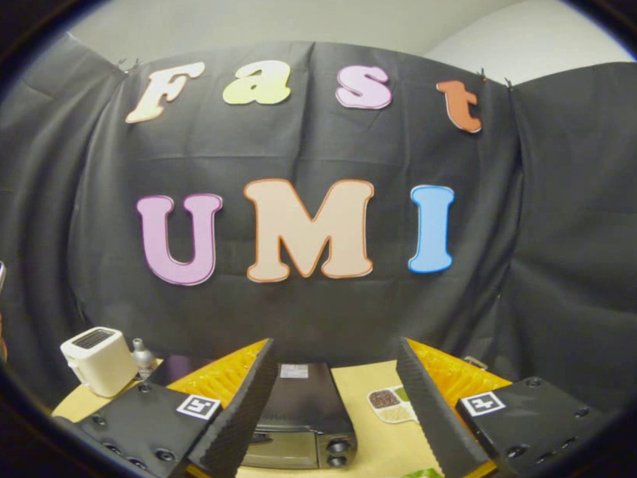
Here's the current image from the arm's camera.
How far is pixel x=346, y=250 to pixel x=423, y=335 in cm? Format: JSON
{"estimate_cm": 45.3}

Where along the depth axis is pixel x=423, y=335, counting from the camera in cm? Format: JSON
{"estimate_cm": 77.5}

How far does pixel x=346, y=250 lie from the point of view of this shot in cm? Format: JSON
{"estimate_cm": 73.4}

Depth estimate for pixel x=220, y=161, please. I need it in cm. Format: JSON
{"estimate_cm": 70.4}

